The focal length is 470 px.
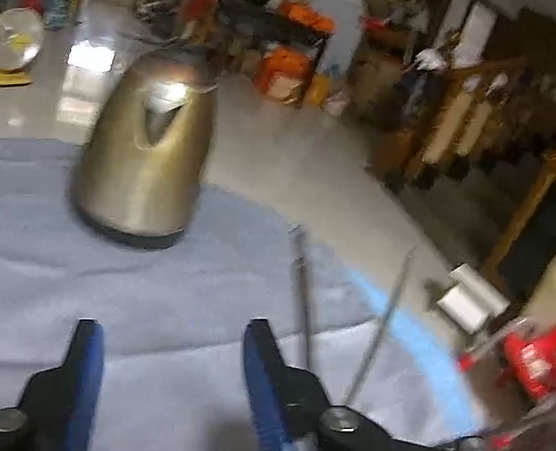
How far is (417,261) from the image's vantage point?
2456mm

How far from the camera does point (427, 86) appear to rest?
2.990 meters

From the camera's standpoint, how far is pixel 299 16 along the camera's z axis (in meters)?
3.809

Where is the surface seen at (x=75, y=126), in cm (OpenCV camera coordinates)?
(-96.1, -48.0, 205.5)

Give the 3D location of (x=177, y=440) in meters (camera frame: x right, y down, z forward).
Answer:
(-0.074, 0.174, 0.341)

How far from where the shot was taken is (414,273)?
7.586 ft

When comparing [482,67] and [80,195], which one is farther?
[482,67]

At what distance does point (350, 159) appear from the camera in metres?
3.508

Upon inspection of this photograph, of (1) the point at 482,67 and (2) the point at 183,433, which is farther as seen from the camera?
(1) the point at 482,67

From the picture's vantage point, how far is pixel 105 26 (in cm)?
393.5

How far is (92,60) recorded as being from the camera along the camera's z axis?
10.042 feet

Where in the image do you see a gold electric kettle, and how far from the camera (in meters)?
(147, 147), 0.463 meters

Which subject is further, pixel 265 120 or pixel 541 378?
pixel 265 120

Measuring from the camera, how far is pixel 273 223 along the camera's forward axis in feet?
2.389

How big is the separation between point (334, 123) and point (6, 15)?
302.7 cm

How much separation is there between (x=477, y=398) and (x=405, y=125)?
2.140 metres

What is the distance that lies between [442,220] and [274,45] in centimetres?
231.1

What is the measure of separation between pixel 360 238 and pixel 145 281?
1.975m
